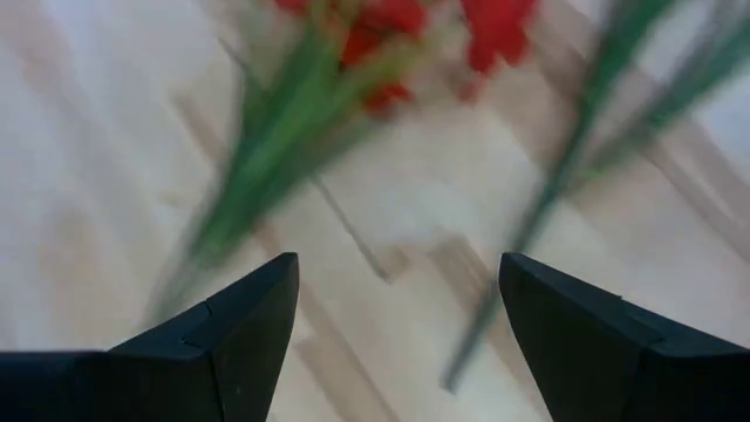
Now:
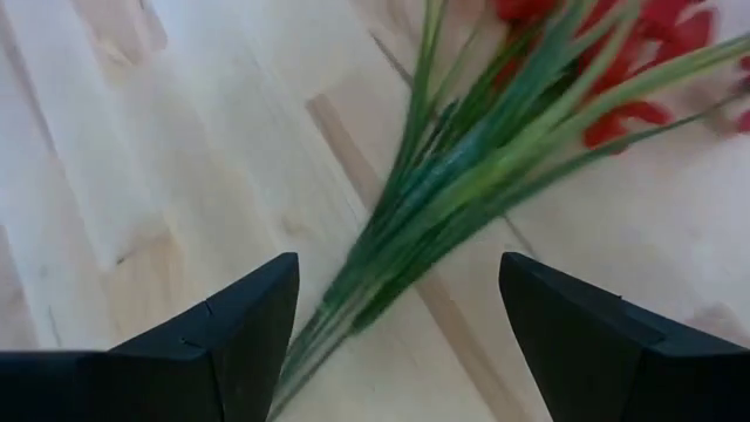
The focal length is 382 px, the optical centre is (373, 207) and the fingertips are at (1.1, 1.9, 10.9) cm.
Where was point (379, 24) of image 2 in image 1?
[220, 23]
